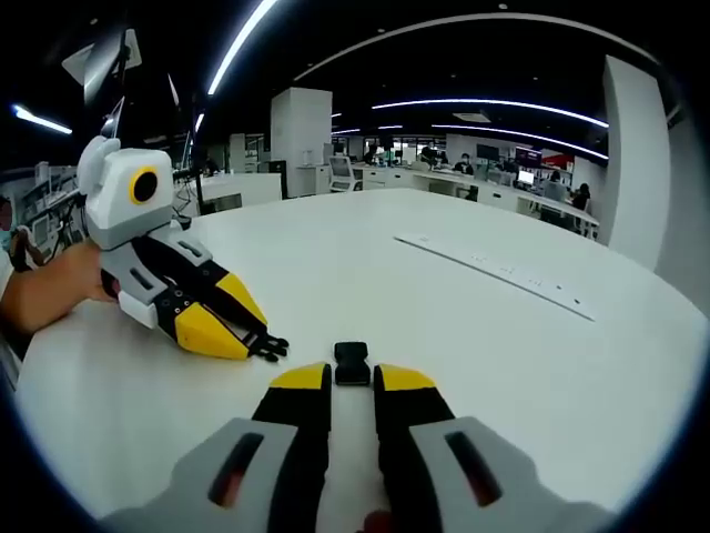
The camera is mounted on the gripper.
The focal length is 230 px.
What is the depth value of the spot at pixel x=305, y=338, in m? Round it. It's about 0.16 m away.
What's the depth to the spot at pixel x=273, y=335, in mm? It's roughly 156 mm from the lens.
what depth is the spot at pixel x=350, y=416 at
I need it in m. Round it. 0.10 m, roughly.
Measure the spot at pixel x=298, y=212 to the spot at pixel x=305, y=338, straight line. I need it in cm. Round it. I get 39 cm.
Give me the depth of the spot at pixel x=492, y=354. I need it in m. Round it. Roughly 0.14 m from the viewpoint.
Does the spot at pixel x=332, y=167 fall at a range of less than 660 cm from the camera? Yes.
